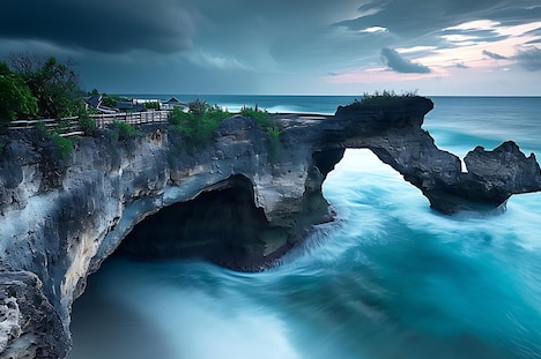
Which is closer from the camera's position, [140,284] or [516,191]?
[140,284]

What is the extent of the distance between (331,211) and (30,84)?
15.7 m

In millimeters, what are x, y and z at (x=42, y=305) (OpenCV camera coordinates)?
(-3101, 1711, 4941)

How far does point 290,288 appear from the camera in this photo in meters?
14.4

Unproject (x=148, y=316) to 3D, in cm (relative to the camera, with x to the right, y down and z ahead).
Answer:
(-399, 450, 1201)

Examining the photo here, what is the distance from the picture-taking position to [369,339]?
11.6 meters

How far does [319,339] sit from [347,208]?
1238 centimetres

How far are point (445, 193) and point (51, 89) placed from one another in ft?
64.9

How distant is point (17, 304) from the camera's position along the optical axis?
460 centimetres

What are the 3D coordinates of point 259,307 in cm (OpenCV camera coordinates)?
(-39, 452, 1306)

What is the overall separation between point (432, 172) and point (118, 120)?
615 inches

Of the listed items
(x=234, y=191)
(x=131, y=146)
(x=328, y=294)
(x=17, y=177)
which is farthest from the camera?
(x=234, y=191)

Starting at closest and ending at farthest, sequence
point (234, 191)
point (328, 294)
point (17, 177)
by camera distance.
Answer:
point (17, 177) < point (328, 294) < point (234, 191)

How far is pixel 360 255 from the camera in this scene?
17.1 metres

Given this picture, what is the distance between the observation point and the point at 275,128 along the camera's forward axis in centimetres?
1650

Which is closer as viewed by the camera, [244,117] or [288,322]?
[288,322]

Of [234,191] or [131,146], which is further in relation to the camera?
[234,191]

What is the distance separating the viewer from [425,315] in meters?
12.9

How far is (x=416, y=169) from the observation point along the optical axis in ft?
64.1

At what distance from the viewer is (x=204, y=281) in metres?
14.6

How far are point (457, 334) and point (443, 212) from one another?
11.1 metres

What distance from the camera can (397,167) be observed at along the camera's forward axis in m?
19.6

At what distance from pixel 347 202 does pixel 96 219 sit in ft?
56.7
